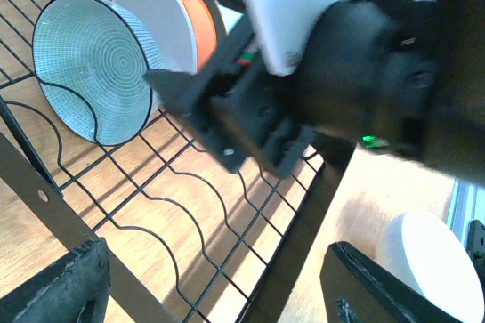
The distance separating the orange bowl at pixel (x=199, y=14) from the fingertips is 22 cm.
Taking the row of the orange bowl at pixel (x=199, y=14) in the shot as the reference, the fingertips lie below it.
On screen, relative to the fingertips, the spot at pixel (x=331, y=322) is lower.
